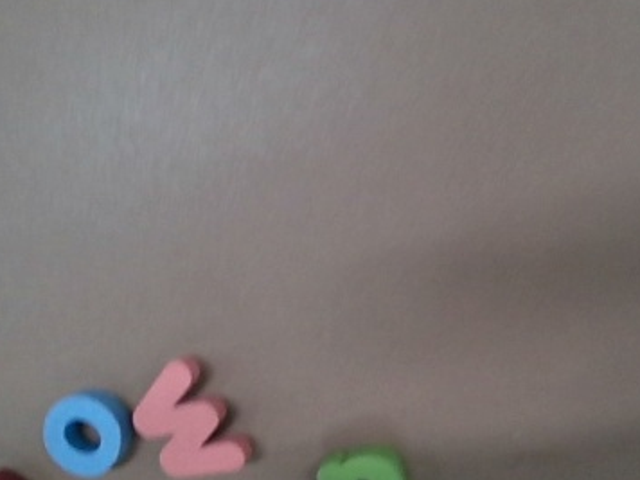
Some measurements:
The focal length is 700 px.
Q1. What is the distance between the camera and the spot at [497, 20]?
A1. Approximately 0.179m.

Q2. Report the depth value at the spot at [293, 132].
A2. Approximately 0.192m.

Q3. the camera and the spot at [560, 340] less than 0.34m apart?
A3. Yes.

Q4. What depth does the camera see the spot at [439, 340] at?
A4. Approximately 0.190m.

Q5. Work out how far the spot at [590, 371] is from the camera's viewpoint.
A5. Approximately 0.183m.

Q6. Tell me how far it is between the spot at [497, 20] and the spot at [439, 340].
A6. Approximately 0.085m.

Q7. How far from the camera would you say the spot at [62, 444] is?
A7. Approximately 0.208m.

